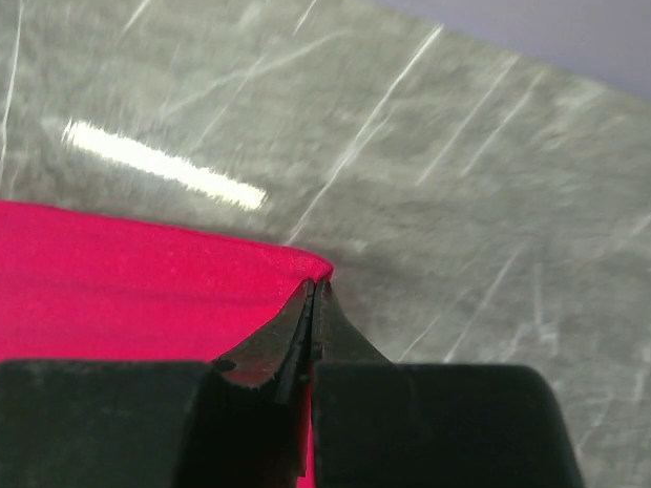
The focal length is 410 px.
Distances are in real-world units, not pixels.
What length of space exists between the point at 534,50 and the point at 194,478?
0.261 metres

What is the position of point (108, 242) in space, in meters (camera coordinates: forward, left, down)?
(0.249, 0.130, -0.001)

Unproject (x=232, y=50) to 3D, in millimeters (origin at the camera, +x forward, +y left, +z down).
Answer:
(235, 53, -111)

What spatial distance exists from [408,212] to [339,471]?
0.214 m

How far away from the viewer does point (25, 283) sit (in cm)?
25.2

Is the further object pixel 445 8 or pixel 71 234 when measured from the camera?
pixel 71 234

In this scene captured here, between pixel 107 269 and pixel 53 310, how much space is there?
0.044 metres

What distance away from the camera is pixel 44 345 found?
0.256m

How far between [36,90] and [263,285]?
17.7 cm

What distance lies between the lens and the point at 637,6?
0.220m

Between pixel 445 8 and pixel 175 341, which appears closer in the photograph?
pixel 445 8

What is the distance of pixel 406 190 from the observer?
234 millimetres

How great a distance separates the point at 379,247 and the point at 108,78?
186 mm

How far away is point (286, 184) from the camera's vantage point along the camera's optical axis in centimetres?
23.8

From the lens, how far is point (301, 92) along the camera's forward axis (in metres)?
0.234

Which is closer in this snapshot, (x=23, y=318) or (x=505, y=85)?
(x=505, y=85)

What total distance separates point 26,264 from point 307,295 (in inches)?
8.47

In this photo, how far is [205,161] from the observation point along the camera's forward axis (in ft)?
0.786

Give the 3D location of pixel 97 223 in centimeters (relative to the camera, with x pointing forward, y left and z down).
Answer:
(24.9, 13.8, -1.3)

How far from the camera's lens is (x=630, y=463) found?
237 millimetres

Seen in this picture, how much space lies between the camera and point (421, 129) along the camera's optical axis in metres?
0.232
